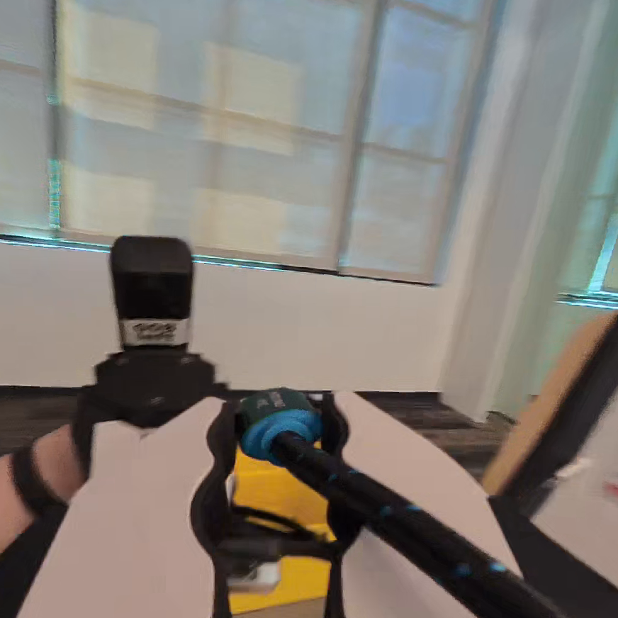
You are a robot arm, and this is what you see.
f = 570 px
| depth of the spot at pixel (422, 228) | 3.72 m |
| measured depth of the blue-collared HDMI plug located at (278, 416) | 0.12 m |
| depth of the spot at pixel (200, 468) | 0.10 m |
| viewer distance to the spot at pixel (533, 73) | 3.63 m |
